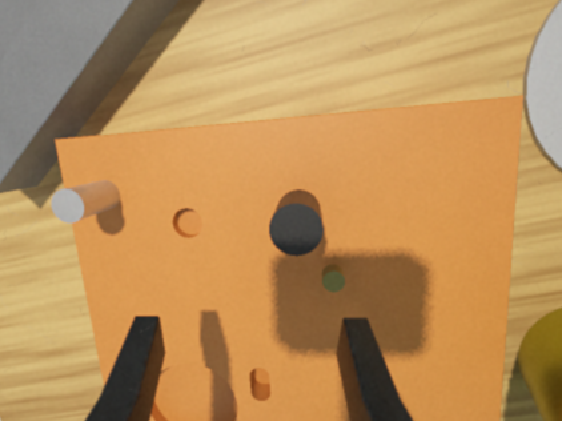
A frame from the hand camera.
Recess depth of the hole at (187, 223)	0.7 centimeters
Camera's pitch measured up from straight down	11 degrees
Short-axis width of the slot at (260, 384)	1.0 centimeters
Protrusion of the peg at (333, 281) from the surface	1.0 centimeters
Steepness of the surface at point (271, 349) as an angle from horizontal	0 degrees
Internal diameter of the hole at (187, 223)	1.4 centimeters
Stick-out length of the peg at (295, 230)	3.6 centimeters
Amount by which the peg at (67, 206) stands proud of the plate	3.1 centimeters
